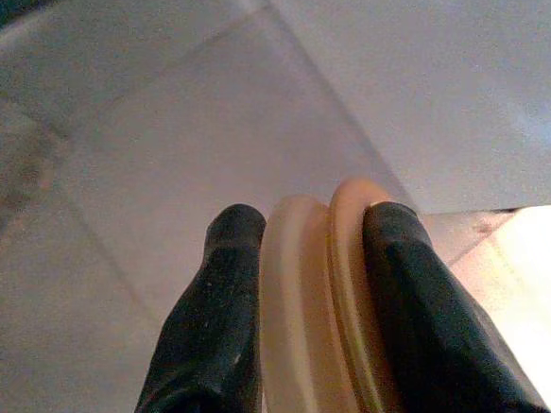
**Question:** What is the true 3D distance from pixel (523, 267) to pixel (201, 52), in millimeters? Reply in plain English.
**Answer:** Pixel (523, 267) and pixel (201, 52) sit about 736 millimetres from each other.

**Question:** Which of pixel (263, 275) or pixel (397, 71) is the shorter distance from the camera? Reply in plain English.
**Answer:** Looking at pixel (263, 275) and pixel (397, 71), what sits nearer the lens is pixel (263, 275).

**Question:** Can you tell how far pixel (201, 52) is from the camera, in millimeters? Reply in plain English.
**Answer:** From the lens, pixel (201, 52) is about 691 millimetres away.

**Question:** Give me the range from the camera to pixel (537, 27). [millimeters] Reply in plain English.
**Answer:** Pixel (537, 27) has a depth from the camera of 291 millimetres.

